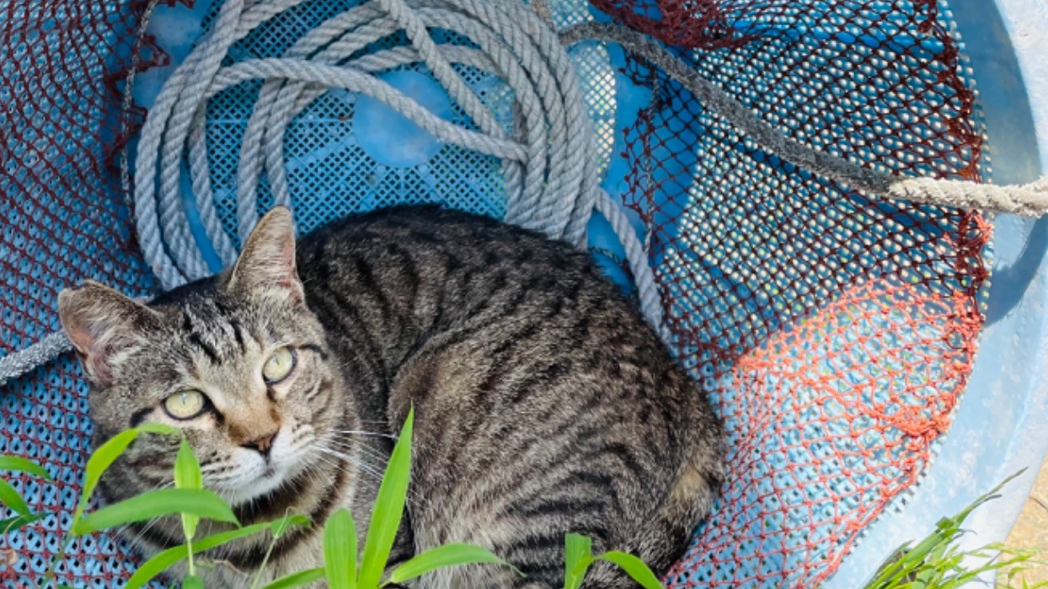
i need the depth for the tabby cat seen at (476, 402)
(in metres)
0.889m.
